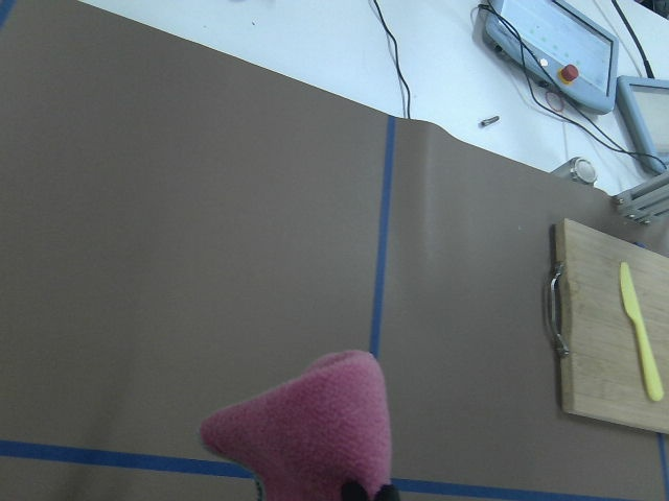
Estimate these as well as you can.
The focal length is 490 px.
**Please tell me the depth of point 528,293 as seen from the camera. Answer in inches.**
22.7 inches.

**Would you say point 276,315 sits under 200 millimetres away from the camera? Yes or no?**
No.

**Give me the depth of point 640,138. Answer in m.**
0.936 metres.

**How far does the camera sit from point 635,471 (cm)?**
55.3 centimetres.

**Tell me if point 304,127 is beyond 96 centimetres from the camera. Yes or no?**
No.

